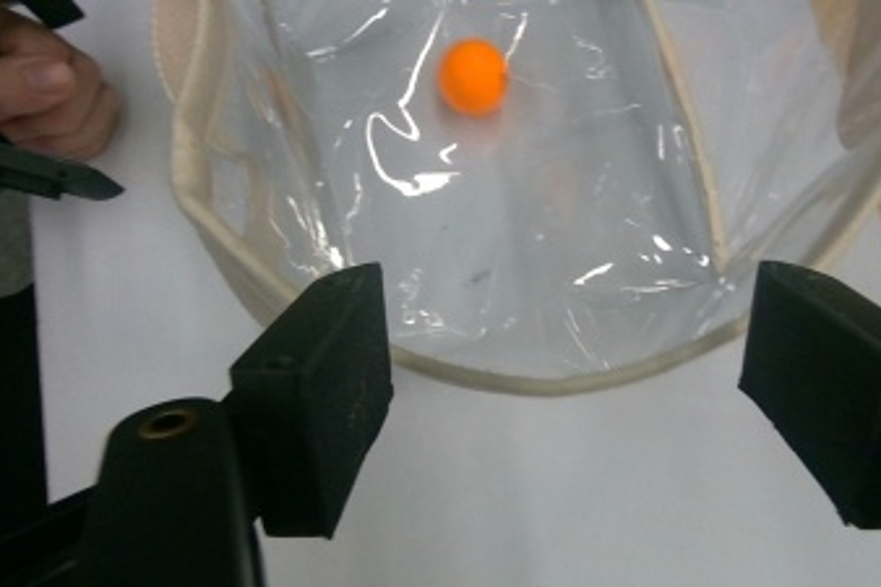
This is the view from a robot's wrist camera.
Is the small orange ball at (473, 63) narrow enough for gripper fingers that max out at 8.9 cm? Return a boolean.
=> true
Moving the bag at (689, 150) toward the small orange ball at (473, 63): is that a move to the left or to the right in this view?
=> left
